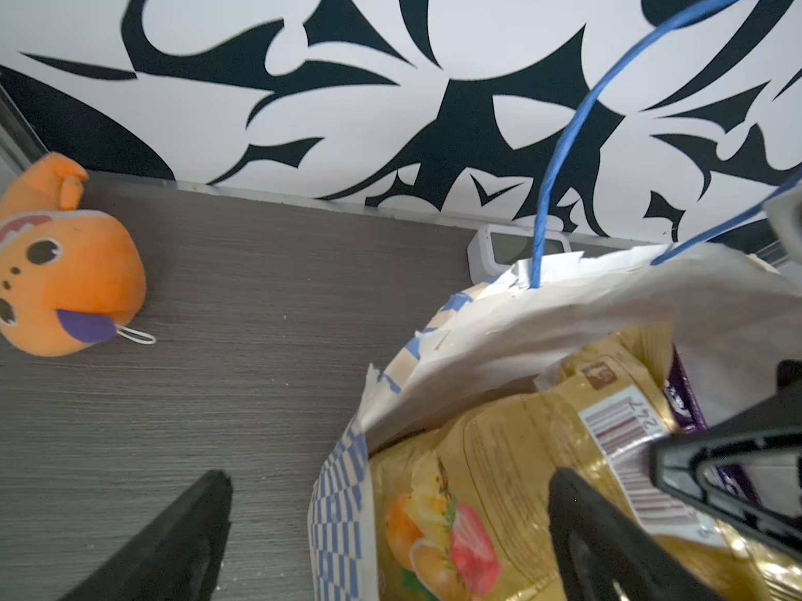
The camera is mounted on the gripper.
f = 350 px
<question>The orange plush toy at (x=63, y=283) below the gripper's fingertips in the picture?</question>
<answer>no</answer>
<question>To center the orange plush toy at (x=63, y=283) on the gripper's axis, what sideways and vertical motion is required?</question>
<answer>25.6 centimeters left, 3.0 centimeters down</answer>
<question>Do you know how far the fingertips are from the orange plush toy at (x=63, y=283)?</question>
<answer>32.1 centimeters</answer>
